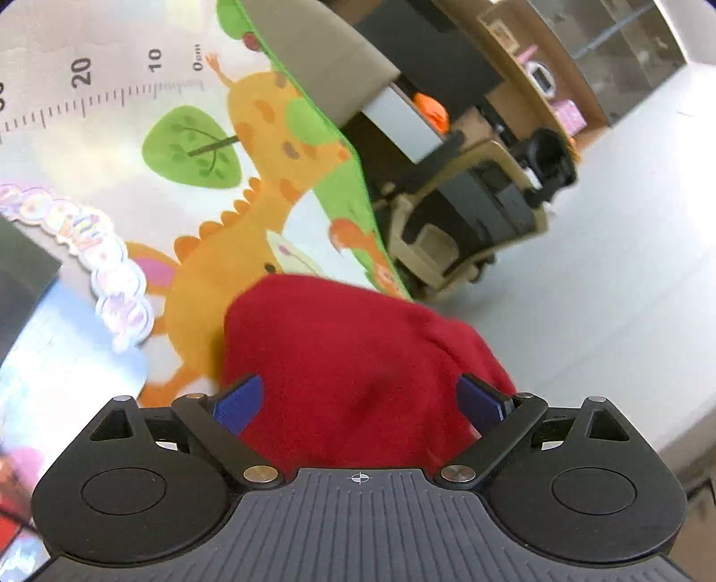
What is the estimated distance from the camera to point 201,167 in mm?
343

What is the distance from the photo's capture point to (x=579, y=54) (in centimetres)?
116.4

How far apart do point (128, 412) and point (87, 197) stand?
22.4 centimetres

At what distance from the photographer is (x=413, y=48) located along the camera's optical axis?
126.6cm

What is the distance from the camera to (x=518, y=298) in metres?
1.252

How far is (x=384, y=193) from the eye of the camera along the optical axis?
973 mm

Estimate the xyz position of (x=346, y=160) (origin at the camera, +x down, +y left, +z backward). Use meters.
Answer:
(-0.281, 0.026, -0.650)

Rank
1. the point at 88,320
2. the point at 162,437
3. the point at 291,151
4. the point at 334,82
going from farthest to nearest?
the point at 334,82
the point at 291,151
the point at 88,320
the point at 162,437

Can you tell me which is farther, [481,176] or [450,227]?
[450,227]

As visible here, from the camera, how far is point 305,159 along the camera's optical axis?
54.8 cm

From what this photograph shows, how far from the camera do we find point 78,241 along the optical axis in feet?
0.556

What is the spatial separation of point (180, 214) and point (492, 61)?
6.086ft

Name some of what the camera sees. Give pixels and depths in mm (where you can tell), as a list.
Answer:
- play mat (134, 202): 236 mm
- red fleece garment (349, 358)

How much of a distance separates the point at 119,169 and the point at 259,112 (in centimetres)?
29.2

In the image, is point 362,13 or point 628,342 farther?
point 362,13

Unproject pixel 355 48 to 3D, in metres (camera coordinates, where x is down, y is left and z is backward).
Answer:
(-0.903, 0.014, -0.971)

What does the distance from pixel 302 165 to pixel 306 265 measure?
0.229 metres

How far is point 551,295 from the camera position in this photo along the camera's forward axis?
111.4 cm
